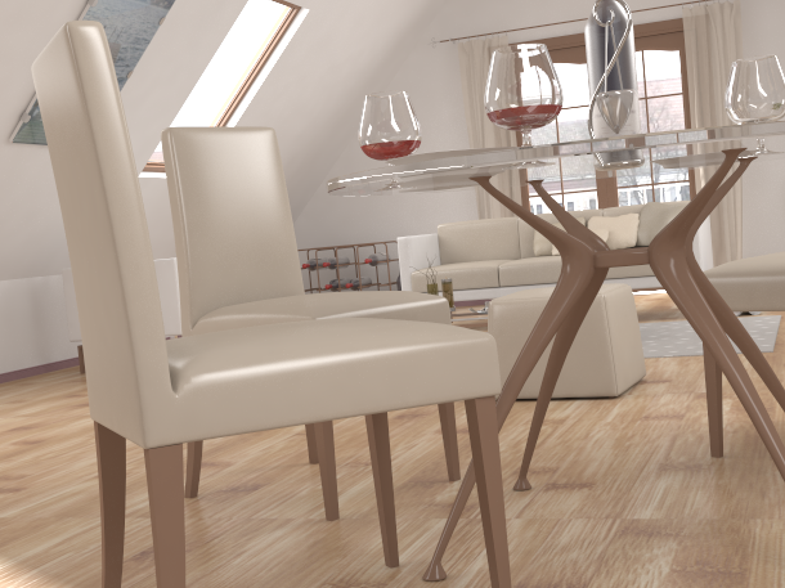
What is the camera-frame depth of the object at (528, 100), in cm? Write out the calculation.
Edge pixels: (523, 44), (523, 145)
True size parallel to the image plane ≈ 17.5 cm
Apparent size = 145 − 44 = 101 px
Focal length ≈ 1140 px
Distance from the camera = focal length × true size ÷ apparent size = 1140 × 17.5 ÷ 101 = 197.5 cm
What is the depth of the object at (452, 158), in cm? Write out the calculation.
Edge pixels: (387, 164), (535, 154)
True size parallel to the image plane ≈ 27.5 cm
Apparent size = √((535 − 387)² + (164 − 154)²) = 148 px
Distance from the camera = focal length × true size ÷ apparent size = 1140 × 27.5 ÷ 148 = 211.8 cm
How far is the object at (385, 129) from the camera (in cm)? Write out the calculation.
Edge pixels: (389, 93), (389, 159)
True size parallel to the image plane ≈ 14.2 cm
Apparent size = 159 − 93 = 66 px
Distance from the camera = focal length × true size ÷ apparent size = 1140 × 14.2 ÷ 66 = 245.3 cm
